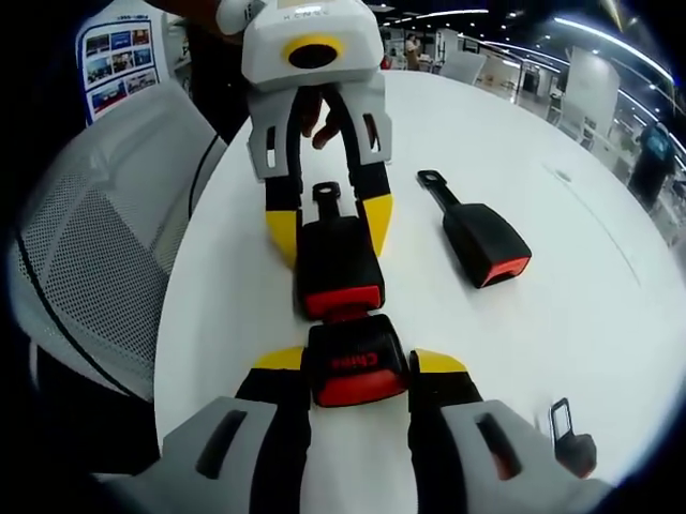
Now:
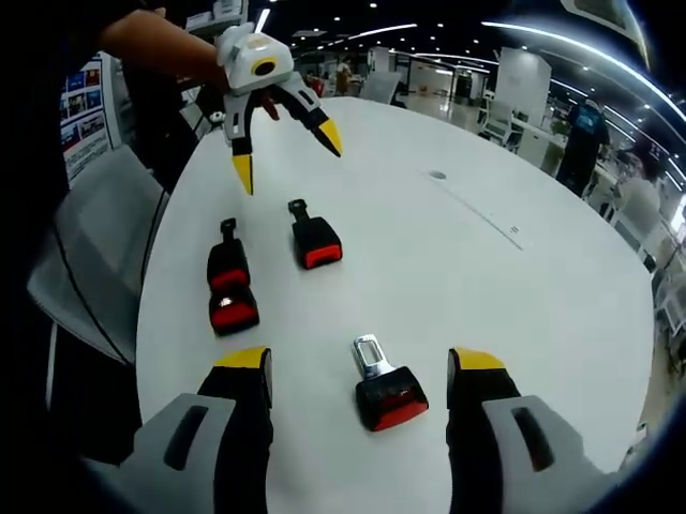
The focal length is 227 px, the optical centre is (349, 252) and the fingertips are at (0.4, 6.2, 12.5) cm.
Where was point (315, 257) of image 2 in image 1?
[499, 272]
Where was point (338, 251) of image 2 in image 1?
[522, 266]
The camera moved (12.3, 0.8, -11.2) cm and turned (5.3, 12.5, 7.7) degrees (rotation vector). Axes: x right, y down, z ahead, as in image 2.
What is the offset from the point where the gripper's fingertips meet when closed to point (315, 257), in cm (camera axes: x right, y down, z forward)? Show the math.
Match in image 1: (499, 272)
Lens distortion: too large to triangulate
Depth ≈ 27.5 cm
Right of the camera = (x - centre x) * depth / focal length = (315 - 349) * 27.5 / 227 = -4.1 cm
Down from the camera = (y - centre y) * depth / focal length = (257 - 252) * 27.5 / 227 = 0.6 cm
Offset = (right, down, depth) - fingertips = (-4.1, 0.6, 27.5) - (0.4, 6.2, 12.5) = (-4.5, -5.6, 15.0) cm
Between the fingers? no
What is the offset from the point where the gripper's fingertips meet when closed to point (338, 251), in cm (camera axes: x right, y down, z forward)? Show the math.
Match in image 1: (522, 266)
Lens distortion: too large to triangulate
Depth ≈ 28.2 cm
Right of the camera = (x - centre x) * depth / focal length = (338 - 349) * 28.2 / 227 = -1.4 cm
Down from the camera = (y - centre y) * depth / focal length = (251 - 252) * 28.2 / 227 = -0.1 cm
Offset = (right, down, depth) - fingertips = (-1.4, -0.1, 28.2) - (0.4, 6.2, 12.5) = (-1.8, -6.3, 15.7) cm
Between the fingers? no
